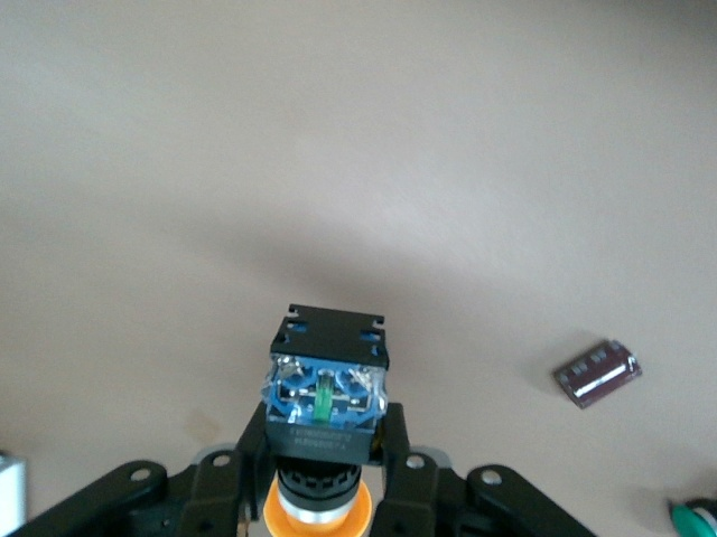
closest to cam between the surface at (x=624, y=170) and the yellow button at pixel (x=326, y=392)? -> The yellow button at pixel (x=326, y=392), by the look of it.
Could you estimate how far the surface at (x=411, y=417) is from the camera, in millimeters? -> Maybe 347 millimeters.
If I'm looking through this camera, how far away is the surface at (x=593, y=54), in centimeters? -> Somewhere near 31.2 centimeters.
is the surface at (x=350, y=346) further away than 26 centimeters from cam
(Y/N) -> N.
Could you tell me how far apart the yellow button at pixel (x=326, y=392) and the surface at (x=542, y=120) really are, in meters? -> About 0.279 meters.
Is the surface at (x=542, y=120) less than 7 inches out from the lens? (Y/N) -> N.
